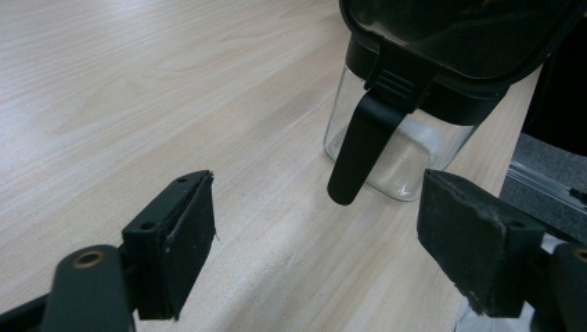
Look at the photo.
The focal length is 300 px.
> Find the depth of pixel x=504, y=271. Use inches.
Roughly 2.6 in
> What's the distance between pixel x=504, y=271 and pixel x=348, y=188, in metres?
Roughly 0.086 m
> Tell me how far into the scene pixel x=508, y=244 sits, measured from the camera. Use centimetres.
Roughly 6.5 cm
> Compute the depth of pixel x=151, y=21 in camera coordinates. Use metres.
Roughly 0.290 m
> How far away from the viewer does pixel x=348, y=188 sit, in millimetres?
Roughly 150 mm
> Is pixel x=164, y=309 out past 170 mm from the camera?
No
